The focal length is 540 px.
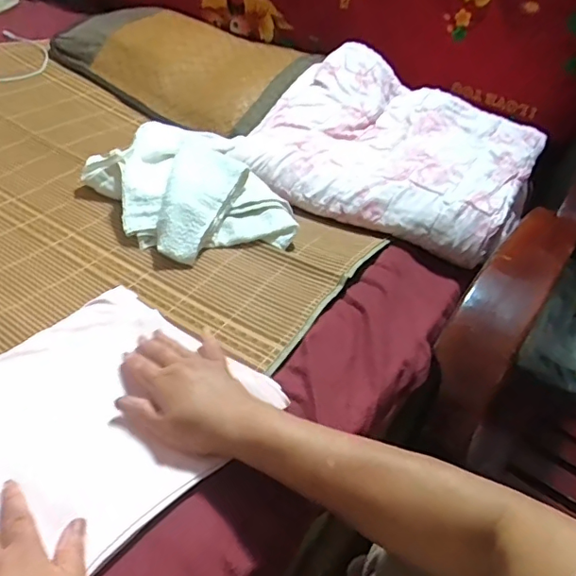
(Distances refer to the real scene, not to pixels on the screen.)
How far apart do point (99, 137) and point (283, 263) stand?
0.500m

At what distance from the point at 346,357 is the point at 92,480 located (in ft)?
0.938

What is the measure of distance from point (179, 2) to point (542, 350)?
1136 millimetres

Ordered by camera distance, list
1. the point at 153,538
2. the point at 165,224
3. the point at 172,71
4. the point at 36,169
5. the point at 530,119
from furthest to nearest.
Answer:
the point at 172,71
the point at 530,119
the point at 36,169
the point at 165,224
the point at 153,538

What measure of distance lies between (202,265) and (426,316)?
0.298 meters

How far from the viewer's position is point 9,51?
3.849 feet

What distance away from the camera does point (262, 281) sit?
68.7 centimetres

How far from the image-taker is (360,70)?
97.1 centimetres

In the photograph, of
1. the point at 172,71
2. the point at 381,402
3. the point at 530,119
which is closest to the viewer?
the point at 381,402

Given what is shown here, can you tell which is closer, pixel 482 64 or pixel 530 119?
pixel 530 119

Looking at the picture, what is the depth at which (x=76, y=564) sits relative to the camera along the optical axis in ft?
1.266

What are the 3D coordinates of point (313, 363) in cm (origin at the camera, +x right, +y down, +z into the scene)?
(2.8, 8.1, 57.9)

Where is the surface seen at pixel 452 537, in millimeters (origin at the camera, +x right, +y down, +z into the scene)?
(116, 176, 380)

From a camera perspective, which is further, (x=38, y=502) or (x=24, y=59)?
(x=24, y=59)

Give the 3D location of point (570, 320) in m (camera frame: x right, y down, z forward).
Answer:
(0.452, 0.052, 0.860)

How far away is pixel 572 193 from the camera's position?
34.77 inches

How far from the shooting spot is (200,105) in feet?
3.384

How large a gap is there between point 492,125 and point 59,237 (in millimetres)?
724

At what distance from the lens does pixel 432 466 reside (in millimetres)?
412

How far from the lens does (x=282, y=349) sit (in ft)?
1.961

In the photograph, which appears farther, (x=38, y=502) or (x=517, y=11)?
(x=517, y=11)

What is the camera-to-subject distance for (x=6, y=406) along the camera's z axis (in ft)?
1.651

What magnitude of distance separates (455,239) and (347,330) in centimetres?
23.5
